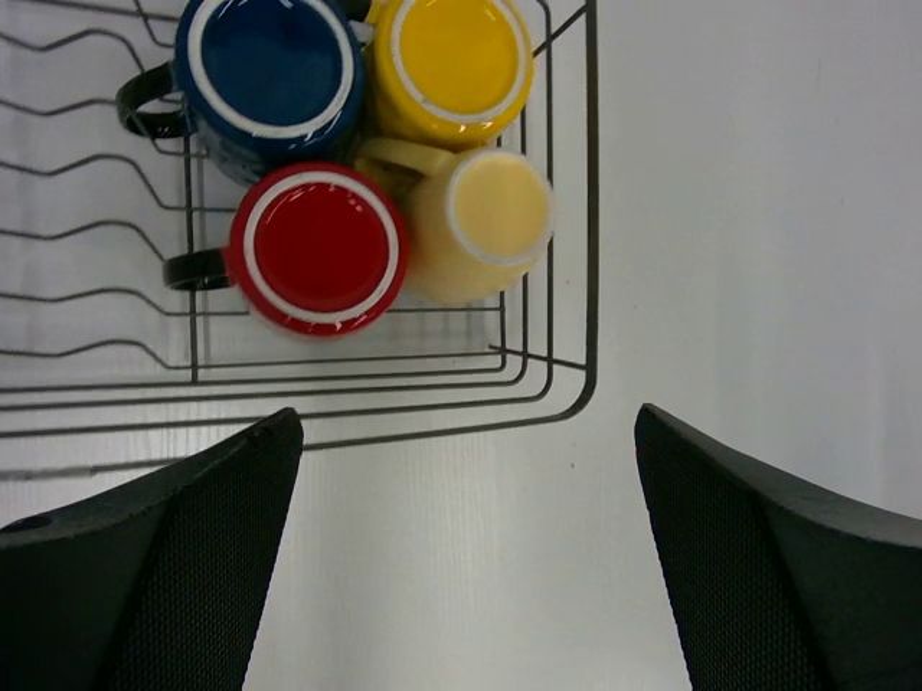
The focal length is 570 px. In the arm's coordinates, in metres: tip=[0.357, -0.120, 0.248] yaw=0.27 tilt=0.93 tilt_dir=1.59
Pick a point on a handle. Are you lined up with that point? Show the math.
Handle: at (199, 269)
Spot straight below the gripper: (358, 381)
Offset right in the picture ≈ -0.083 m
Offset up in the picture ≈ 0.057 m
Picture right, in the arm's axes = (cos(yaw), sin(yaw)) = (cos(0.27), sin(0.27)) = (0.964, 0.267)
Picture up, in the arm's axes = (-sin(yaw), cos(yaw)) = (-0.267, 0.964)
Move = offset right * picture right + offset up * picture up = -0.083 * (0.964, 0.267) + 0.057 * (-0.267, 0.964) = (-0.095, 0.033) m
Goal = tip + move = (0.357, -0.120) + (-0.095, 0.033) = (0.262, -0.087) m
Length of the move = sqrt((-0.095)^2 + 0.033^2) = 0.101 m
Lined up (within 0.02 m)? 0.101 >= 0.02, so no
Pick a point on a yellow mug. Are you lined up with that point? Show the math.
Yellow mug: at (479, 215)
Spot straight below the gripper: (358, 381)
Offset right in the picture ≈ 0.041 m
Offset up in the picture ≈ 0.082 m
Picture right, in the arm's axes = (cos(yaw), sin(yaw)) = (cos(0.27), sin(0.27)) = (0.964, 0.267)
Picture up, in the arm's axes = (-sin(yaw), cos(yaw)) = (-0.267, 0.964)
Move = offset right * picture right + offset up * picture up = 0.041 * (0.964, 0.267) + 0.082 * (-0.267, 0.964) = (0.018, 0.090) m
Goal = tip + move = (0.357, -0.120) + (0.018, 0.090) = (0.375, -0.030) m
Length of the move = sqrt(0.018^2 + 0.090^2) = 0.092 m
Lined up (within 0.02 m)? 0.092 >= 0.02, so no
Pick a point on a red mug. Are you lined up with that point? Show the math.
Red mug: at (314, 252)
Spot straight below the gripper: (358, 381)
Offset right in the picture ≈ -0.032 m
Offset up in the picture ≈ 0.064 m
Picture right, in the arm's axes = (cos(yaw), sin(yaw)) = (cos(0.27), sin(0.27)) = (0.964, 0.267)
Picture up, in the arm's axes = (-sin(yaw), cos(yaw)) = (-0.267, 0.964)
Move = offset right * picture right + offset up * picture up = -0.032 * (0.964, 0.267) + 0.064 * (-0.267, 0.964) = (-0.048, 0.053) m
Goal = tip + move = (0.357, -0.120) + (-0.048, 0.053) = (0.309, -0.067) m
Length of the move = sqrt((-0.048)^2 + 0.053^2) = 0.072 m
Lined up (within 0.02 m)? 0.072 >= 0.02, so no
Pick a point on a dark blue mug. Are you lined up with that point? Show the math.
Dark blue mug: at (267, 72)
Spot straight below the gripper: (358, 381)
Offset right in the picture ≈ -0.053 m
Offset up in the picture ≈ 0.143 m
Picture right, in the arm's axes = (cos(yaw), sin(yaw)) = (cos(0.27), sin(0.27)) = (0.964, 0.267)
Picture up, in the arm's axes = (-sin(yaw), cos(yaw)) = (-0.267, 0.964)
Move = offset right * picture right + offset up * picture up = -0.053 * (0.964, 0.267) + 0.143 * (-0.267, 0.964) = (-0.089, 0.124) m
Goal = tip + move = (0.357, -0.120) + (-0.089, 0.124) = (0.268, 0.004) m
Length of the move = sqrt((-0.089)^2 + 0.124^2) = 0.153 m
Lined up (within 0.02 m)? 0.153 >= 0.02, so no
